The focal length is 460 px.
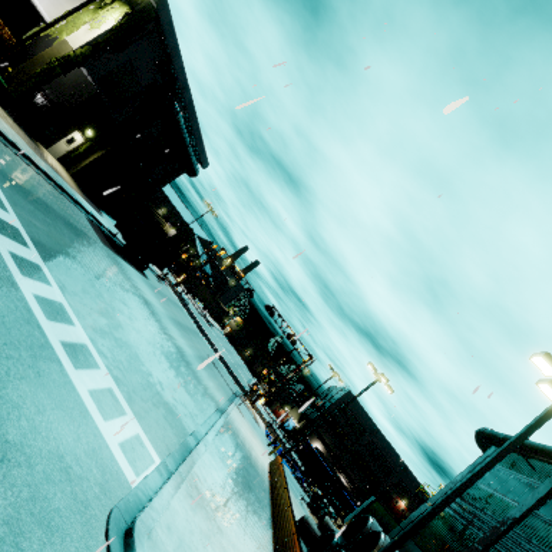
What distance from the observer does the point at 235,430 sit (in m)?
28.4

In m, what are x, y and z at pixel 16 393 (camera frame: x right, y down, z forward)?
(-4.43, 1.95, 7.60)

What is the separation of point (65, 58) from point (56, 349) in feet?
62.3

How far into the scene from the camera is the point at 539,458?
96.1 feet

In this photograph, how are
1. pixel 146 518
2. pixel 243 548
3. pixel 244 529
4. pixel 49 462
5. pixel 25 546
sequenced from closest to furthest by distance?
pixel 25 546 < pixel 49 462 < pixel 146 518 < pixel 243 548 < pixel 244 529

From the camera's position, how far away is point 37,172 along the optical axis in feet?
71.0

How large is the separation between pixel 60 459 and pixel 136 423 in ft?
16.4

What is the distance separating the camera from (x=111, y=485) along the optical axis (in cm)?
900

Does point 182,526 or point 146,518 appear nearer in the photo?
point 146,518

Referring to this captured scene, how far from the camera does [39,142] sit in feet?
89.4

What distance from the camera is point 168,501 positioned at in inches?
414

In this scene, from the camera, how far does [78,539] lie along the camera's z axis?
22.7 ft

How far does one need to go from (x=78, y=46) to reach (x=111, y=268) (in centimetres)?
1217

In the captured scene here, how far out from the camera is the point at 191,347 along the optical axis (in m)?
37.2

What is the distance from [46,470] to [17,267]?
19.7 feet

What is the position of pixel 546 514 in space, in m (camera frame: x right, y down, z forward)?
(13.90, 12.16, 27.57)

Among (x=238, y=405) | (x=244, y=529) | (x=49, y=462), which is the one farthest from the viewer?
(x=238, y=405)

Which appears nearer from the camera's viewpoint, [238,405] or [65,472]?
[65,472]

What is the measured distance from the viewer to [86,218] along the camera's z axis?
91.8 feet

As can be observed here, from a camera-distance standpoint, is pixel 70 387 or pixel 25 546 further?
pixel 70 387

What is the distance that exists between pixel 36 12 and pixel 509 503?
141 feet

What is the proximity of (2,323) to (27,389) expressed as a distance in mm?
1505

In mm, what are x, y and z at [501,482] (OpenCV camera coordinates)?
(14094, 12888, 33170)
